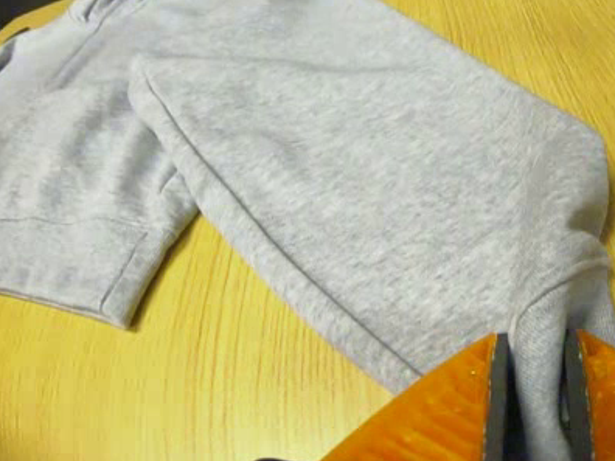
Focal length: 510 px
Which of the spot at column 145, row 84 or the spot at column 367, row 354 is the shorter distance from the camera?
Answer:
spot at column 367, row 354
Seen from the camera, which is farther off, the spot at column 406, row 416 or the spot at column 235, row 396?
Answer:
spot at column 235, row 396
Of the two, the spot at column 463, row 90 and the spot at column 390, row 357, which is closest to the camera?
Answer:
spot at column 390, row 357
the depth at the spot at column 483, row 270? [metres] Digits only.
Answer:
0.185
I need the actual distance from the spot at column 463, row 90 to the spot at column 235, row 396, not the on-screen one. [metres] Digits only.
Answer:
0.206
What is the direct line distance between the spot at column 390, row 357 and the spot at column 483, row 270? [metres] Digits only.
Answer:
0.053
